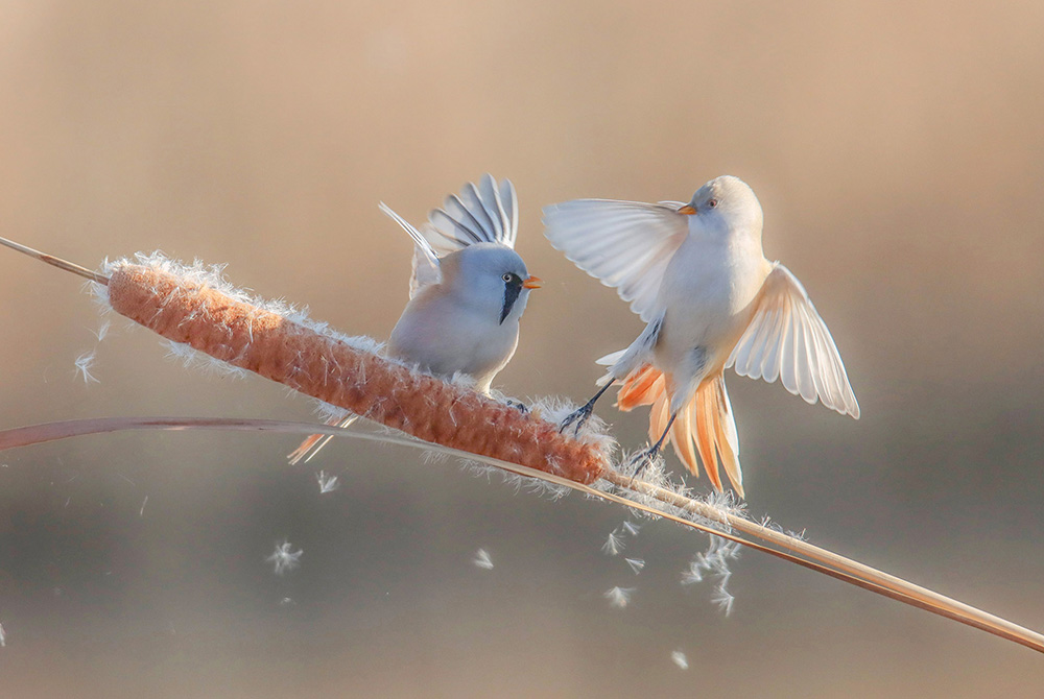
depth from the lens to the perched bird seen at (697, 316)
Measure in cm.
37.9 centimeters
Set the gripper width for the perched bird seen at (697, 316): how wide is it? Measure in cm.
12.7 centimeters
